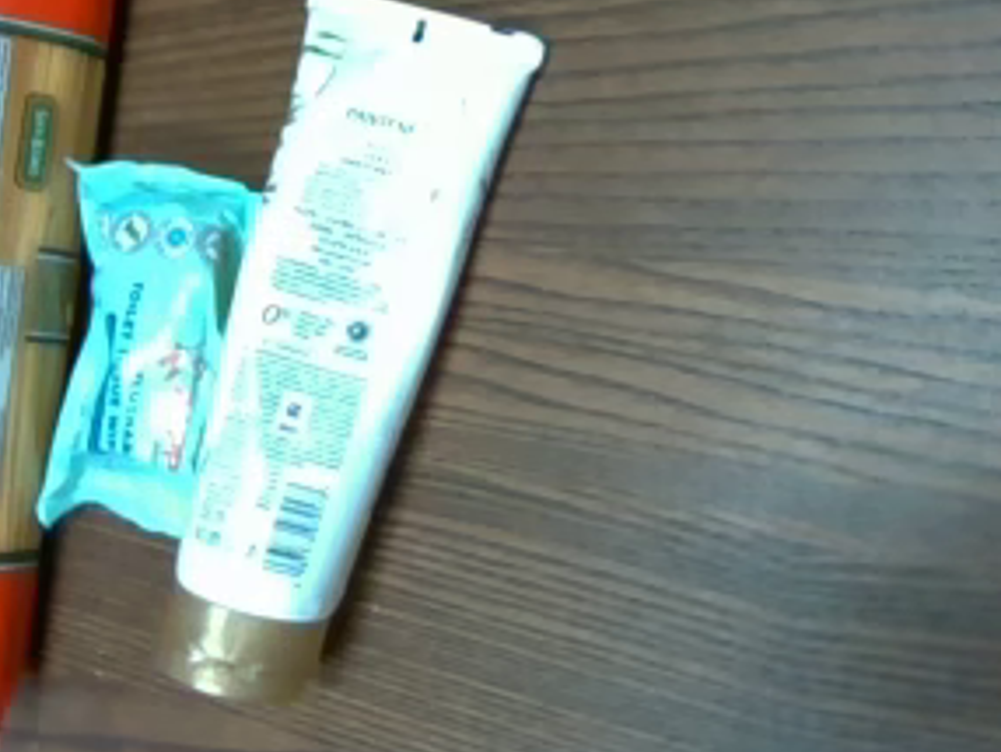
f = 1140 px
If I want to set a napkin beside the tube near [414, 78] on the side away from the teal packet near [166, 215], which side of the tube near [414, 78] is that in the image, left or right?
right
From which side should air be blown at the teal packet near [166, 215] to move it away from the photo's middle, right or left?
right
